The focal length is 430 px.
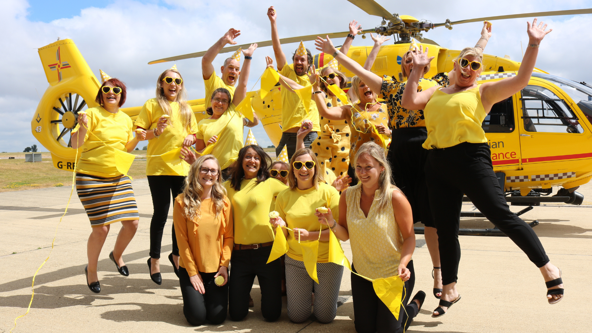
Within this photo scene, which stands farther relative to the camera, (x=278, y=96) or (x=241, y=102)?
(x=278, y=96)

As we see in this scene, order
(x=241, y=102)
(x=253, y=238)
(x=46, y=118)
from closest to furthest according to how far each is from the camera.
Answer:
(x=253, y=238)
(x=241, y=102)
(x=46, y=118)

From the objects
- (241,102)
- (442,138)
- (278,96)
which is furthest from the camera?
(278,96)

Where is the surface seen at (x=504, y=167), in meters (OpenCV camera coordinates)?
(3.23, 0.01, 6.60)

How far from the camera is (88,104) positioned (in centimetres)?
946

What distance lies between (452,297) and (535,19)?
188 cm

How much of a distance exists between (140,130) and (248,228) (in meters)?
1.40

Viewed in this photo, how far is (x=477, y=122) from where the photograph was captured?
2709mm

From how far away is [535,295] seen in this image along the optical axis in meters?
3.48

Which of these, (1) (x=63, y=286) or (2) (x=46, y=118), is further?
(2) (x=46, y=118)

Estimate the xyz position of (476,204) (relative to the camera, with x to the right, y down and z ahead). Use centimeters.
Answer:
(115, 24, 271)

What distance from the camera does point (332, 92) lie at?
13.3 ft

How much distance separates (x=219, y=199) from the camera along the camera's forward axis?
11.1ft

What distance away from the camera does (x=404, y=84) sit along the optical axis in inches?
130

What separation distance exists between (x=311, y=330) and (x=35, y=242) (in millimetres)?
4781

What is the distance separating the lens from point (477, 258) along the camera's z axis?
4762mm

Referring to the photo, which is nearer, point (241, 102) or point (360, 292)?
point (360, 292)

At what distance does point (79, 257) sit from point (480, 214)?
19.9 ft

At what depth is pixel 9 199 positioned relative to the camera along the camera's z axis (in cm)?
1146

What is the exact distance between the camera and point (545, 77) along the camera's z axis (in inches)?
260

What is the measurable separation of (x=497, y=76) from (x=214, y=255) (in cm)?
533

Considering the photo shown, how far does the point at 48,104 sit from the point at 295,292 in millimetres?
8679

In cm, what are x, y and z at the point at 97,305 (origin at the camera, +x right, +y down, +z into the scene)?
(-166, 116, 356)
